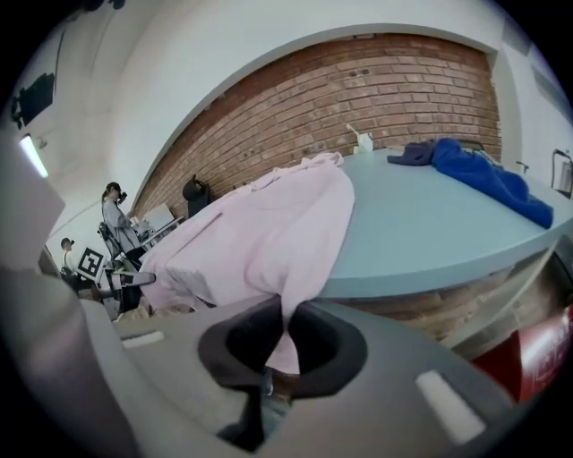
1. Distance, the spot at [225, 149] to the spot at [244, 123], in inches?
About 9.8 in.
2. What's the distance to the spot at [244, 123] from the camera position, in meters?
Somewhere near 0.731 m.
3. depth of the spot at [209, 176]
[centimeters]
About 102.9 cm from the camera.
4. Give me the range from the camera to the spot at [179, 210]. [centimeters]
The depth is 142.6 cm.
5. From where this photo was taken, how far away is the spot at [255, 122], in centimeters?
Around 71.4 cm.
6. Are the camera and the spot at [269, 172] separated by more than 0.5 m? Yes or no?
yes
